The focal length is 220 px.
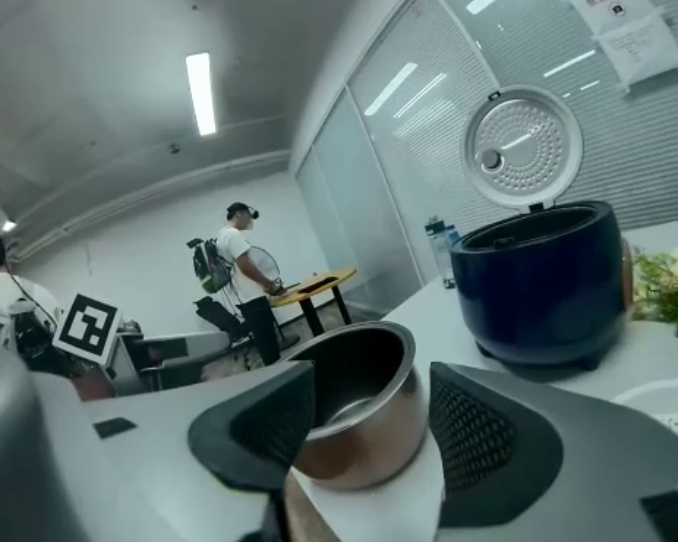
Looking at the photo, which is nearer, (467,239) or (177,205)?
(467,239)

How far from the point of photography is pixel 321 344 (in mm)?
380

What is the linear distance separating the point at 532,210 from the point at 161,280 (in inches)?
164.28

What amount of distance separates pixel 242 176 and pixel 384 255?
2.750 meters

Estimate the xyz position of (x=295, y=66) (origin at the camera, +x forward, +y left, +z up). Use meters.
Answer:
(2.073, 0.617, 2.475)

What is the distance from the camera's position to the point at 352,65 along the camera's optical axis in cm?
141.0

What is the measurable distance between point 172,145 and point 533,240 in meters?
3.303

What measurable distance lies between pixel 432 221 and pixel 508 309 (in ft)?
1.715

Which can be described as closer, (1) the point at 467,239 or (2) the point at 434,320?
(1) the point at 467,239

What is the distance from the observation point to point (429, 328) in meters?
0.534

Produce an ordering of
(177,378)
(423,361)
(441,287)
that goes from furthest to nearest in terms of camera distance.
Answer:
(441,287)
(423,361)
(177,378)

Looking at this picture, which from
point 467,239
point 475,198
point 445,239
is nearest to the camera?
point 467,239

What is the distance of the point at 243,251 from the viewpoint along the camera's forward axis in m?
1.747

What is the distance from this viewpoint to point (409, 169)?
4.710ft

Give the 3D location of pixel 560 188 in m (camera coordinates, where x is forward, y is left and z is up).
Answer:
(0.282, -0.421, 0.154)

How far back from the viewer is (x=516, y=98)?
28.6 cm

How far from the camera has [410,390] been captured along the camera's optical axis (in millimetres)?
220

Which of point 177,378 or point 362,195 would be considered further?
point 362,195

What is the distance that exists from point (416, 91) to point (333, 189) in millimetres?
1589

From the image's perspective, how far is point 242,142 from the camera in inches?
120.13

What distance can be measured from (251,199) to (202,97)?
6.053ft

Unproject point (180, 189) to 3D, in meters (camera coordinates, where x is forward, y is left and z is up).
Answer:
(3.073, 2.578, 1.249)

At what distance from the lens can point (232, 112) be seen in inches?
99.89
